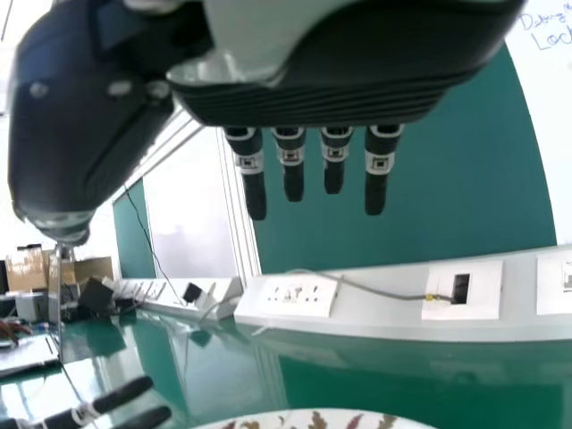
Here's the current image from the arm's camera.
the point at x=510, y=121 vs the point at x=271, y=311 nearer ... point at x=510, y=121
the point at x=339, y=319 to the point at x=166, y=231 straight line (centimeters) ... 94.2
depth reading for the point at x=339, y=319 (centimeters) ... 56.7
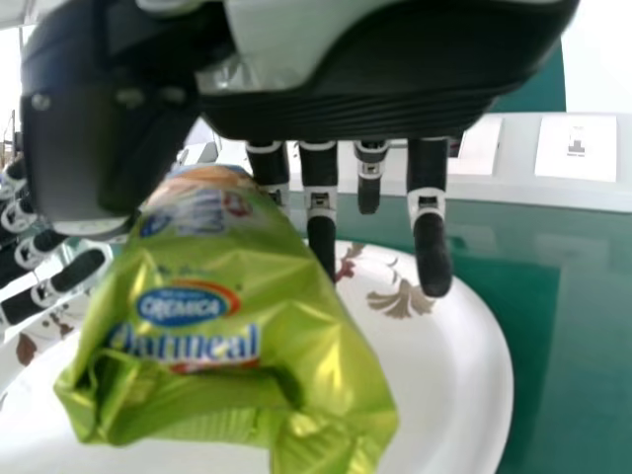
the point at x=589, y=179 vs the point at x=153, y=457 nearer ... point at x=153, y=457
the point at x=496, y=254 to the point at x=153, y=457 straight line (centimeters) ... 26.3
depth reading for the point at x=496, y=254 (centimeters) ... 27.8
